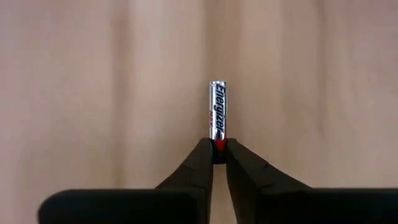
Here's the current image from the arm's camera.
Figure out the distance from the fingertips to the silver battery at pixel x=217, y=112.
28 millimetres
